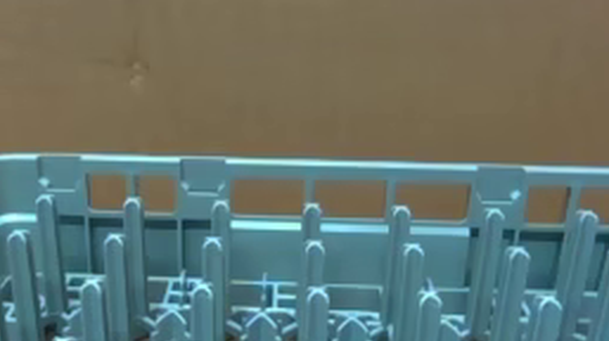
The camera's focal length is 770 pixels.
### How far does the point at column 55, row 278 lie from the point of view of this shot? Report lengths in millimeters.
The camera is 489 millimeters from the point at column 55, row 278.

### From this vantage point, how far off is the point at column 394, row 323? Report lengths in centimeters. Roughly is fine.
47 centimeters, roughly.

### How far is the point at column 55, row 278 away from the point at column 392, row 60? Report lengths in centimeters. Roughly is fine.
Around 29 centimeters, point to point.

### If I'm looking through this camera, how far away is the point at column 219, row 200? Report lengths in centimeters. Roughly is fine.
51 centimeters.

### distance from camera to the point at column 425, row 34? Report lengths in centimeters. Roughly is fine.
Roughly 58 centimeters from the viewpoint.

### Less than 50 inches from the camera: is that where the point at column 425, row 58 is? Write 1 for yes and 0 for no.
1

